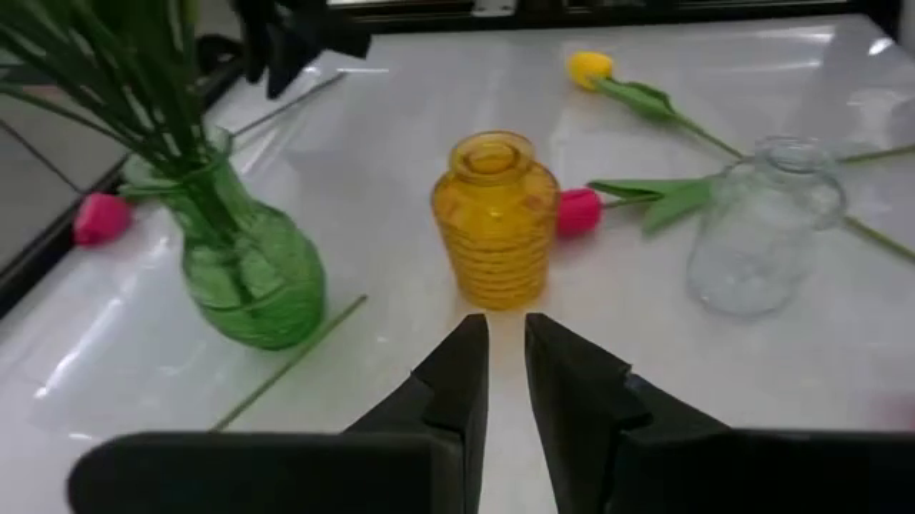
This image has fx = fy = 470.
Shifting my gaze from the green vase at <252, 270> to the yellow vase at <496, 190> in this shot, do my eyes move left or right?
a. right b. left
a
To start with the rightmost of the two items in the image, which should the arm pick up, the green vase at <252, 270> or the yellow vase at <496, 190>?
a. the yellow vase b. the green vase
a
